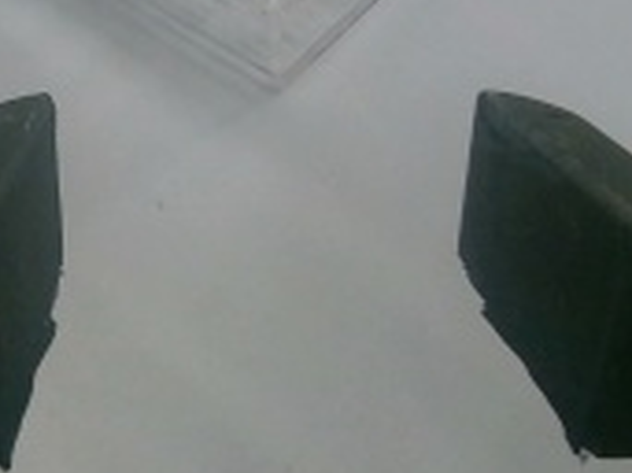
Query: I want to know how far the point at (275,12) is from the camera.
(a) 6 in
(b) 9 in
Result: b
Query: How far from the camera would you say the point at (267,282) is?
(a) 5 in
(b) 8 in
(c) 3 in
Result: b
Query: If you stretched a string from the point at (194,164) straight to the point at (275,12), how long would it be?
(a) 2 in
(b) 4 in
(c) 1 in
(d) 8 in
Result: a
Query: how far apart the point at (238,245) and the point at (260,42)
(a) 3 in
(b) 2 in
Result: a
